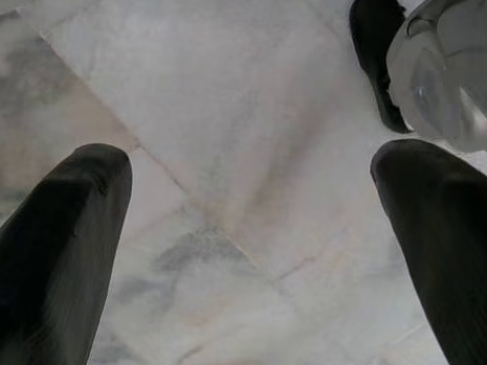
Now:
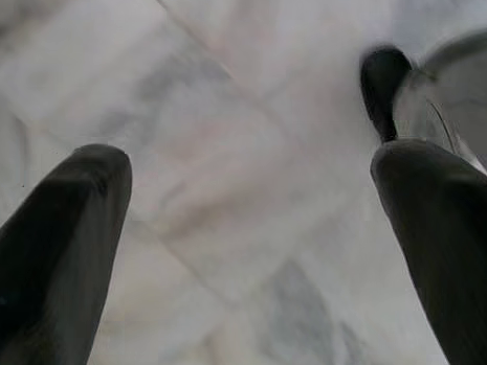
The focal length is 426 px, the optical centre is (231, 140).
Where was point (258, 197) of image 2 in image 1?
[269, 362]
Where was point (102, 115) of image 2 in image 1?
[122, 281]
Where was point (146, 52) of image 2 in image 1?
[165, 230]
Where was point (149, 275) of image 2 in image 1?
out of view
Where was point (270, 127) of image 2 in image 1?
[282, 303]
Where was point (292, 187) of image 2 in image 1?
[301, 356]
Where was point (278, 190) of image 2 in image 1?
[287, 358]
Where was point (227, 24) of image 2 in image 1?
[243, 212]
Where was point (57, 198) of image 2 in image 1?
on the gripper
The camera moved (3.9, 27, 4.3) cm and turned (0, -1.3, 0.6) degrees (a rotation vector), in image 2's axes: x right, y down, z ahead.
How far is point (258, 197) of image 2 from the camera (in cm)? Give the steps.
Same point in image 1: (269, 362)
Lens distortion: small
With the camera's turn undone = (269, 362) rotated by (0, 1.3, -0.6) degrees = (281, 362)
Parallax in y = 362 - 197 = 165 px
Pixels from centre = 362 - 140 = 222 px
Depth = (focal length * move down - pixels from centre * move ahead) / parallax = (426 * 27 - 222 * 4.3) / 165 = (11502 - 954.6) / 165 = 10547.4 / 165 = 63.9 cm
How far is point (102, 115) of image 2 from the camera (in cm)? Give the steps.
Same point in image 1: (122, 281)
Lens distortion: small
With the camera's turn undone = (122, 281) rotated by (0, 1.3, -0.6) degrees = (134, 281)
Parallax in y = 281 - 115 = 166 px
Pixels from centre = 281 - 140 = 141 px
Depth = (focal length * move down - pixels from centre * move ahead) / parallax = (426 * 27 - 141 * 4.3) / 166 = (11502 - 606.3) / 166 = 10895.7 / 166 = 65.6 cm
